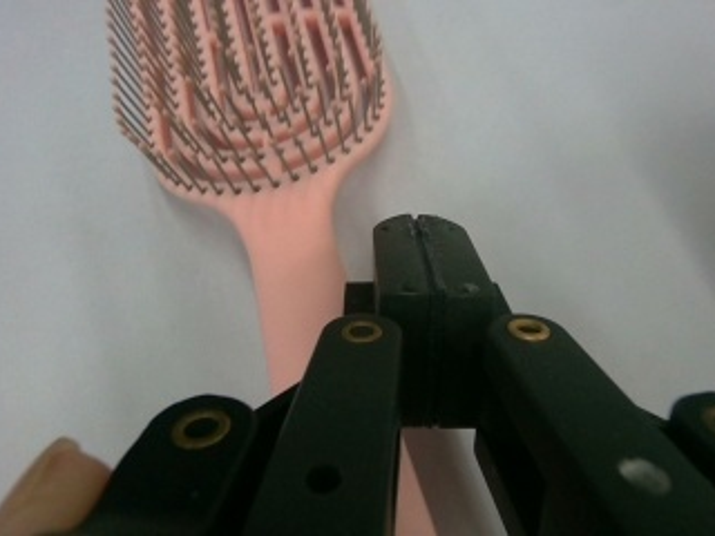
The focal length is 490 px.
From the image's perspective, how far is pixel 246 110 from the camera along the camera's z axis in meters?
0.134

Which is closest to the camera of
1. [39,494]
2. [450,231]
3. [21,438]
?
[39,494]

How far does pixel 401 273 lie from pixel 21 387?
11.1 centimetres

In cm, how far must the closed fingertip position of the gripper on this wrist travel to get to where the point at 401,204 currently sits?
3.5

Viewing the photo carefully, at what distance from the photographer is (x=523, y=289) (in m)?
0.126

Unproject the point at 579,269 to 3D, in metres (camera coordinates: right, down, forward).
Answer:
(0.059, 0.000, 0.126)

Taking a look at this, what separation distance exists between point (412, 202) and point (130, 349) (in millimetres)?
86

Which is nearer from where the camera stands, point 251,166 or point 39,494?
point 39,494

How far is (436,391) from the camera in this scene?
0.085 meters

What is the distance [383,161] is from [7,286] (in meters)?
0.112

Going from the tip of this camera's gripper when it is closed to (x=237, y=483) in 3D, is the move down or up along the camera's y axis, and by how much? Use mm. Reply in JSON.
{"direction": "down", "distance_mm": 17}

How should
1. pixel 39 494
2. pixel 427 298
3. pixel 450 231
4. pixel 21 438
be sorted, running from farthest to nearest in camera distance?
1. pixel 21 438
2. pixel 450 231
3. pixel 427 298
4. pixel 39 494

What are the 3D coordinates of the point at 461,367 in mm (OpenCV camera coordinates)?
(18, 17, 83)

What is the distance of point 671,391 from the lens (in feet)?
0.378

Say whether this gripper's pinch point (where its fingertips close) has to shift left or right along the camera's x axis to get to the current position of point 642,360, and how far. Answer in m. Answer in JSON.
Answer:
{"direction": "right", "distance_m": 0.057}

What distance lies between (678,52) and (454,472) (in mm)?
139

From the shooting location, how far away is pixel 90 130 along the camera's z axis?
0.504 feet

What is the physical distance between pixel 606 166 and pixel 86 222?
15.0cm

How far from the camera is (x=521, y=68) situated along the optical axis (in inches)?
5.72

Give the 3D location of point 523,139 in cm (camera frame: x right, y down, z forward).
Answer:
(4.8, -3.7, 13.8)

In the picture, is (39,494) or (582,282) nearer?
(39,494)

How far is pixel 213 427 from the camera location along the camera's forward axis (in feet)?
0.203

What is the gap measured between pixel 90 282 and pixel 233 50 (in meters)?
0.076

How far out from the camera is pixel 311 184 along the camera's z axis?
0.414 ft

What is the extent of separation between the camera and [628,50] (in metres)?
0.143

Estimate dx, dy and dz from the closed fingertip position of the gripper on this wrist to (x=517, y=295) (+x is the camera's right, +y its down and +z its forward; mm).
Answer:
(28, 1, 14)

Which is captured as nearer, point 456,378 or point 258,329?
point 456,378
